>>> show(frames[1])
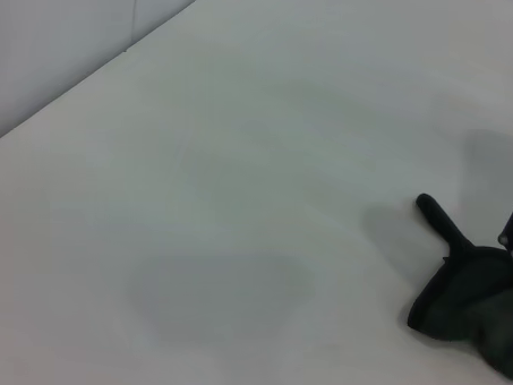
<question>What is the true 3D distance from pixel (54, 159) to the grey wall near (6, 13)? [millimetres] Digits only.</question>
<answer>99</answer>
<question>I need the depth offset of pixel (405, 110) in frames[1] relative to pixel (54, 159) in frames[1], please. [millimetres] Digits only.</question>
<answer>126</answer>
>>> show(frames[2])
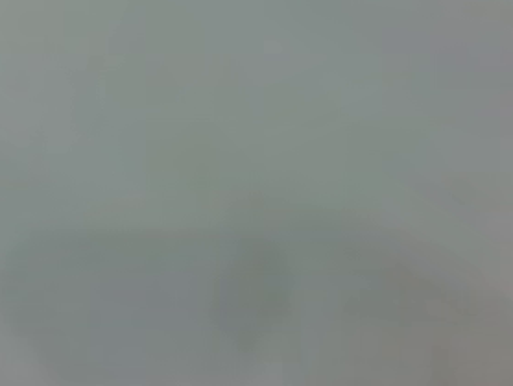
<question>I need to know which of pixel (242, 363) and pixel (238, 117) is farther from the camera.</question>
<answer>pixel (238, 117)</answer>
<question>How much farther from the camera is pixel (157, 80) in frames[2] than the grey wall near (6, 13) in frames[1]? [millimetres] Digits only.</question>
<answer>69</answer>
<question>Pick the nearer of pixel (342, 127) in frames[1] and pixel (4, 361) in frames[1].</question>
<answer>pixel (4, 361) in frames[1]</answer>
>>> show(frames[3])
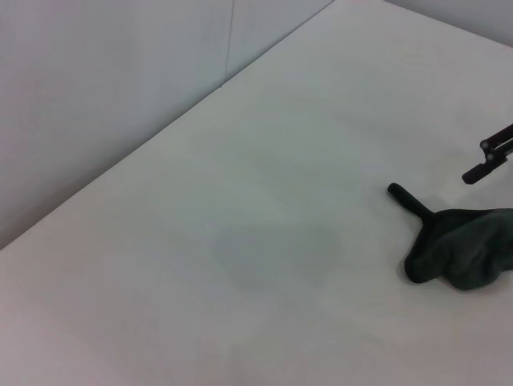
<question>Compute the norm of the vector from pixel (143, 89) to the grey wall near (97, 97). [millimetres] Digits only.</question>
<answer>58</answer>
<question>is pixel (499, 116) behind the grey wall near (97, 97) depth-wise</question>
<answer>yes</answer>
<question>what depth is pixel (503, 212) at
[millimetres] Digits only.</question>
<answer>410</answer>
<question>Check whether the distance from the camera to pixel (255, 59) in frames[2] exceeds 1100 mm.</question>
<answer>no</answer>
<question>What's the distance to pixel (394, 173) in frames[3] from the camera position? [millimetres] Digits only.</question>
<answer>498</answer>
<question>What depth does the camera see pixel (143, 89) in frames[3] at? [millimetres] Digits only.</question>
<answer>448</answer>
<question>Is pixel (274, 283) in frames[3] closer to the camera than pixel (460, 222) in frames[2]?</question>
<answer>yes</answer>
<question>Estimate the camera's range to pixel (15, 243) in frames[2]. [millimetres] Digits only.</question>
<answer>407</answer>
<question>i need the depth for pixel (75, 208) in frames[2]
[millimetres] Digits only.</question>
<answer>426</answer>
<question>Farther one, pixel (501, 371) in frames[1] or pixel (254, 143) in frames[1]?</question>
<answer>pixel (254, 143) in frames[1]</answer>
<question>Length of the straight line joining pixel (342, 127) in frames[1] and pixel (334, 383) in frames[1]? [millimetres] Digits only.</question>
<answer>232</answer>
